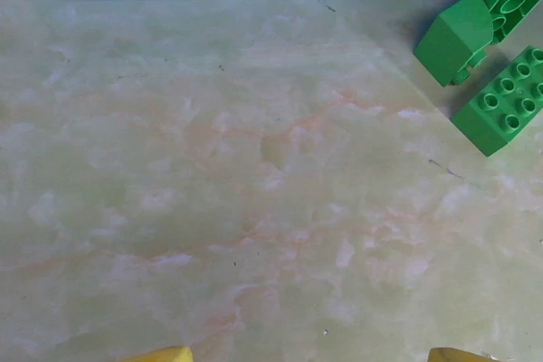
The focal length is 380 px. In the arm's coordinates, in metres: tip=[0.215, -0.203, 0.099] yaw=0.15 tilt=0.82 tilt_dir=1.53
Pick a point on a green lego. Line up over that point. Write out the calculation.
Green lego: at (501, 110)
Where the gripper would land: (274, 340)
Offset right in the picture ~ 0.118 m
Offset up in the picture ~ 0.123 m
Picture right, in the arm's axes = (cos(yaw), sin(yaw)) = (cos(0.15), sin(0.15)) = (0.989, 0.149)
Picture up, in the arm's axes = (-sin(yaw), cos(yaw)) = (-0.149, 0.989)
Move = offset right * picture right + offset up * picture up = 0.118 * (0.989, 0.149) + 0.123 * (-0.149, 0.989) = (0.098, 0.139) m
Target = tip + move = (0.215, -0.203) + (0.098, 0.139) = (0.313, -0.064) m
Length of the move = sqrt(0.098**2 + 0.139**2) = 0.170 m
Lined up before the move (within 0.02 m)? 0.170 >= 0.02, so no
